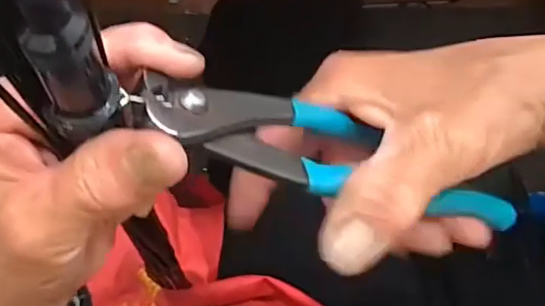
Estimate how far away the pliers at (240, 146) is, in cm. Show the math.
Edges: (143, 86), (516, 220)
Real span across the view ≈ 15.1 cm
Span in the image = √((516 - 143)² + (220 - 86)²) = 396 px
Focal length ≈ 530 px
Depth = focal length · real span / span in the image = 530 · 15.1 / 396 = 20.2 cm
